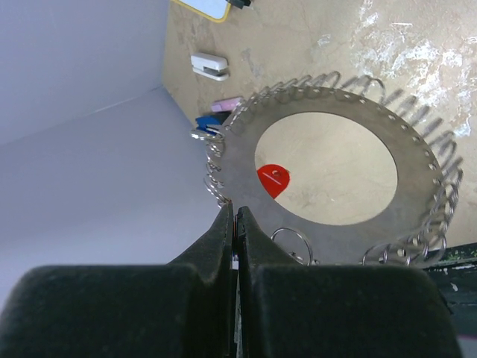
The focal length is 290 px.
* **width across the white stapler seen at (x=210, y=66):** 1.8 in
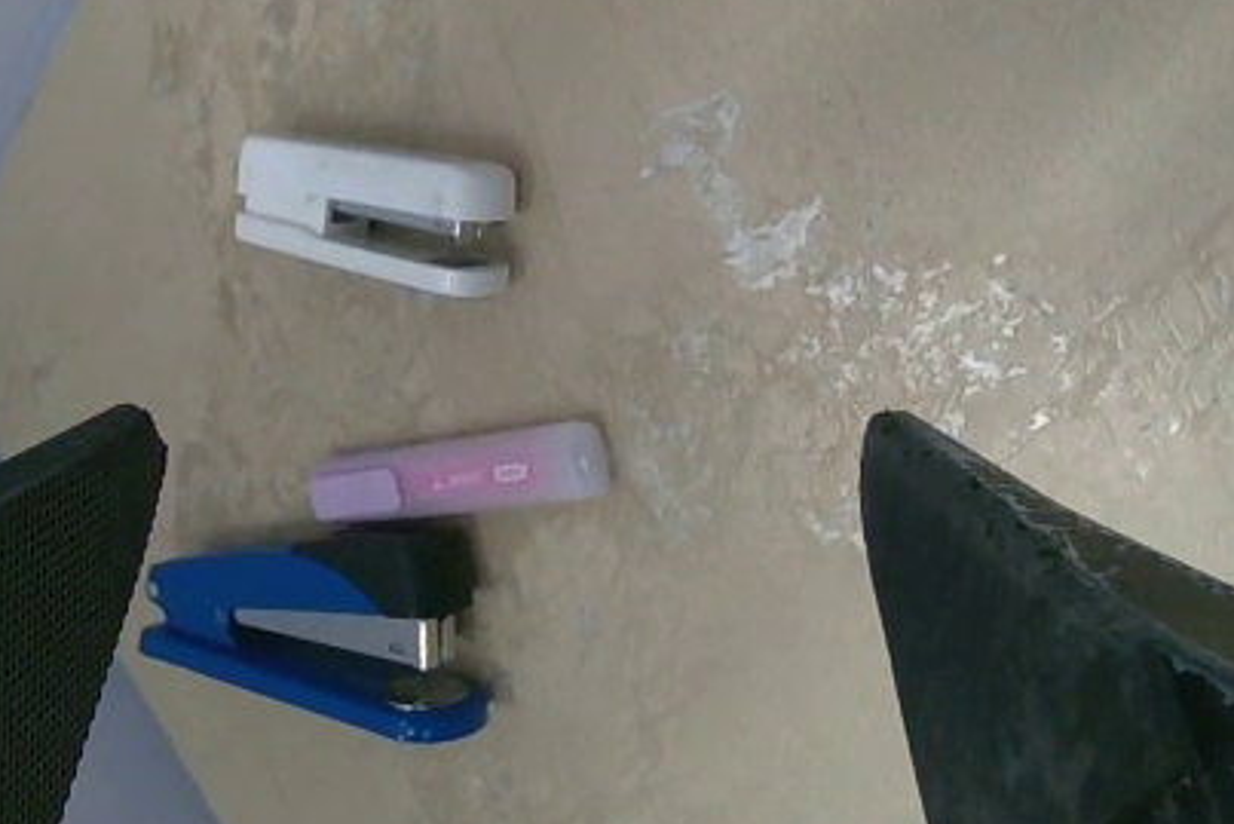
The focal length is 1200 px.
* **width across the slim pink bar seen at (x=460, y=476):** 1.0 in
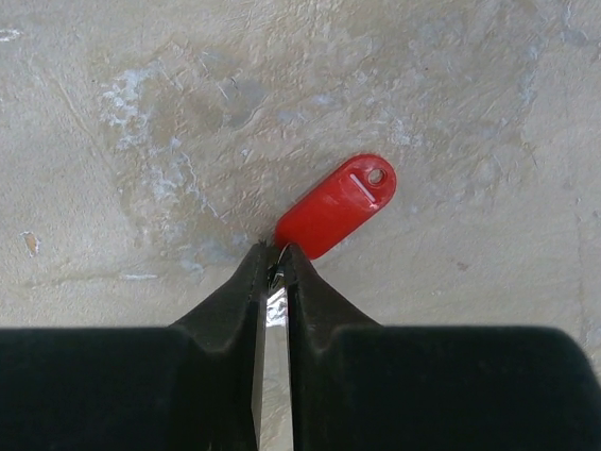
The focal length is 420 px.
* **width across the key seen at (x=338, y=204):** 0.9 in
